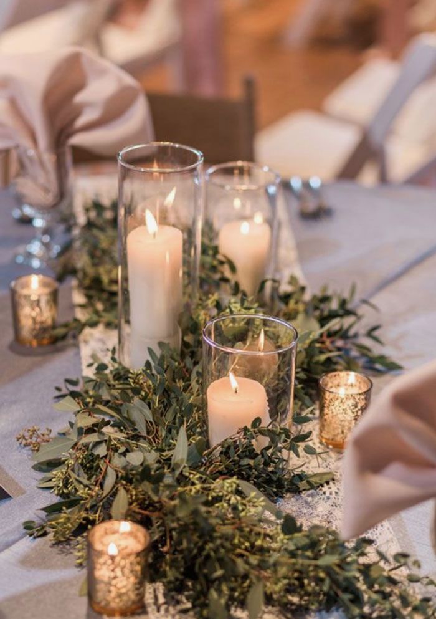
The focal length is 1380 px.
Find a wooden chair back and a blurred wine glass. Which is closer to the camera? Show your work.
Wooden chair back: pixel (200, 125), depth ≈ 262.5 cm
Blurred wine glass: pixel (43, 201), depth ≈ 196.5 cm
Comparison: 196.5 < 262.5
Closer: blurred wine glass
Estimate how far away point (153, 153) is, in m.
1.663
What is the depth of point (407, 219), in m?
2.199
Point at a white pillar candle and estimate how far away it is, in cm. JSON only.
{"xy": [154, 286], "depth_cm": 161.8}
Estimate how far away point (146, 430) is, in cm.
147.5
